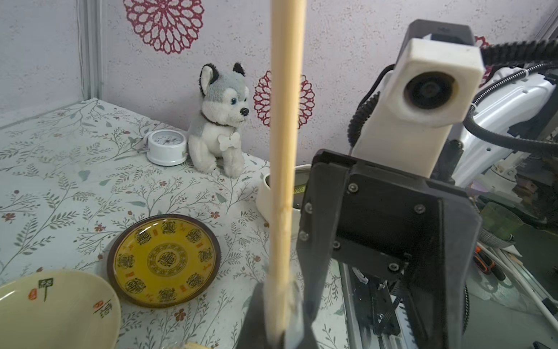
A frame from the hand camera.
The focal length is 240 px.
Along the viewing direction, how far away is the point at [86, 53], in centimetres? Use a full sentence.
From the viewpoint of this photo, the point at [86, 53] is 62.3 centimetres away.

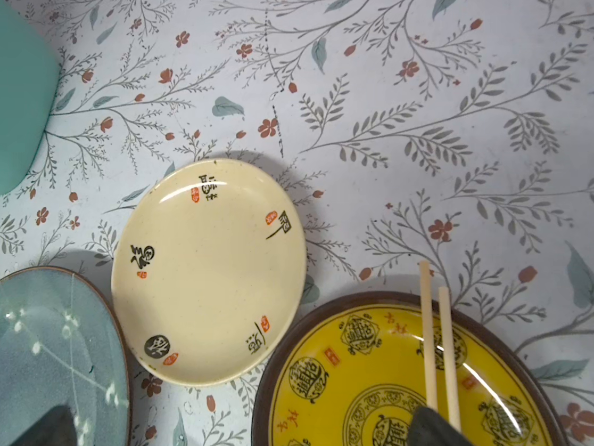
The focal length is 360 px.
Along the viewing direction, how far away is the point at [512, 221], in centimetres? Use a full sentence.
From the viewpoint of this photo, the point at [512, 221] is 23.2 centimetres away.

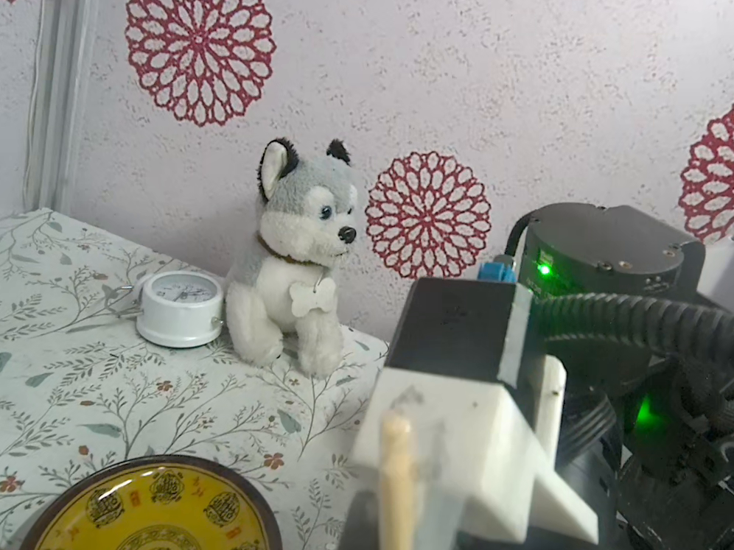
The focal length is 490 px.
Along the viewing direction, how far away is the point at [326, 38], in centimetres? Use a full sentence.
From the viewpoint of this photo, the point at [326, 38] is 61.9 centimetres away.

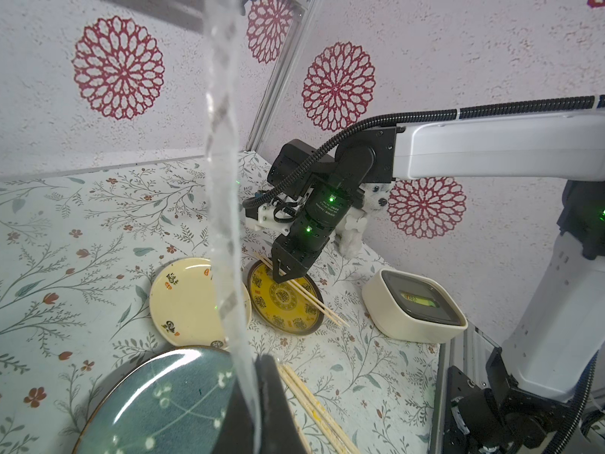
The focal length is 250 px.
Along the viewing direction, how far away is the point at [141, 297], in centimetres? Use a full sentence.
From the viewpoint of this photo, the point at [141, 297] is 32.5 centimetres away.

